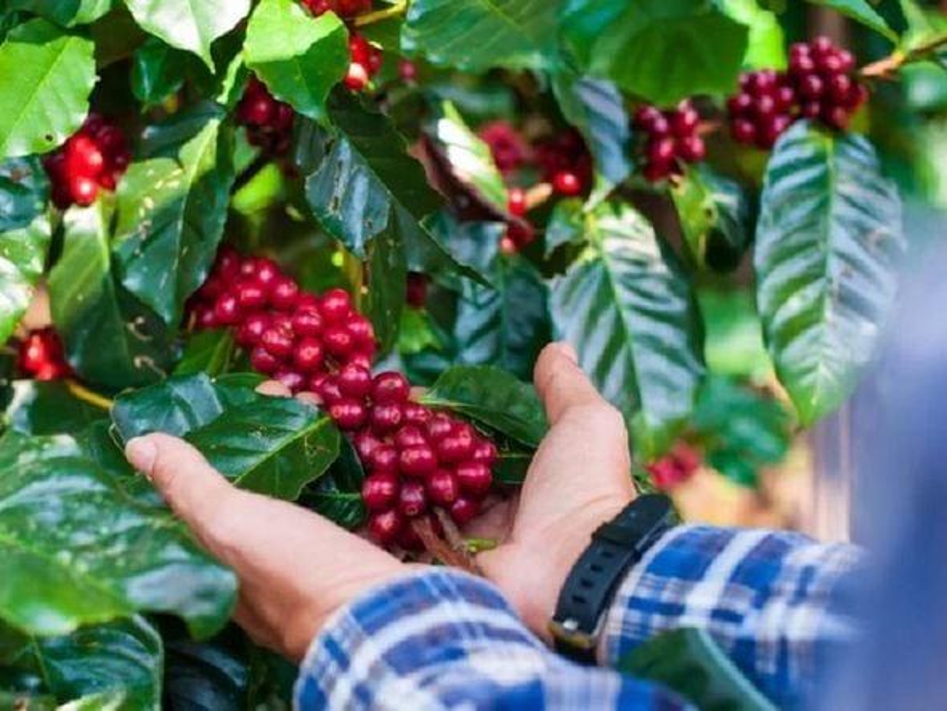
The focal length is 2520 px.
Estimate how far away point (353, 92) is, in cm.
104.8
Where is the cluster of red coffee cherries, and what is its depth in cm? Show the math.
Pixel: (350, 394)
Opposite edges: (219, 255), (472, 515)
Size in the image = √((472 − 219)² + (515 − 255)²) = 363 px
Actual size ≈ 14.0 cm
Distance from the camera = focal length × actual size / size in the image = 2520 × 14.0 / 363 = 97.2 cm
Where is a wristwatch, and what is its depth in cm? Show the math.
Pixel: (605, 573)
Opposite edges: (557, 650), (655, 495)
Size in the image = √((655 − 557)² + (650 − 495)²) = 183 px
Actual size ≈ 6.4 cm
Distance from the camera = focal length × actual size / size in the image = 2520 × 6.4 / 183 = 88.1 cm
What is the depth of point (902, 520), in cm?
65.2
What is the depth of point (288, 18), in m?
1.000
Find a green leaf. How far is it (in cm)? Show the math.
Pixel: (825, 264)
Opposite edges: (812, 421), (829, 132)
Size in the image = √((829 − 812)² + (421 − 132)²) = 289 px
Actual size ≈ 13.4 cm
Distance from the camera = focal length × actual size / size in the image = 2520 × 13.4 / 289 = 116.8 cm
